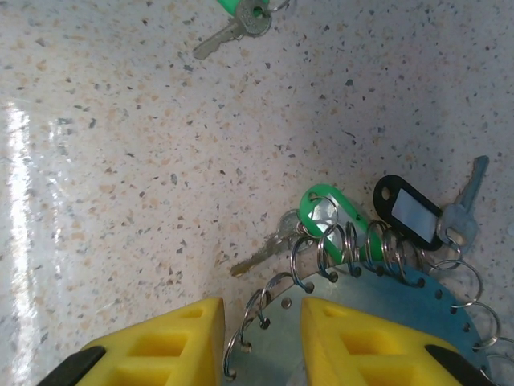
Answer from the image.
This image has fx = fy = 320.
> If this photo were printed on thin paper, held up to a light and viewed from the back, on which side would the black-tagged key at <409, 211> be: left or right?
left
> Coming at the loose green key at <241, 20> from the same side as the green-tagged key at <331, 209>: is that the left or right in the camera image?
right
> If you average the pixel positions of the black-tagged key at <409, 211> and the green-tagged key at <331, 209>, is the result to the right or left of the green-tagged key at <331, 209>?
right
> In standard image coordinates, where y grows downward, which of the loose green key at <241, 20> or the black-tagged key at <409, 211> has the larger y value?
the black-tagged key
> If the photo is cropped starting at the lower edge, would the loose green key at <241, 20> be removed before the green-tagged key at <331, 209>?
no
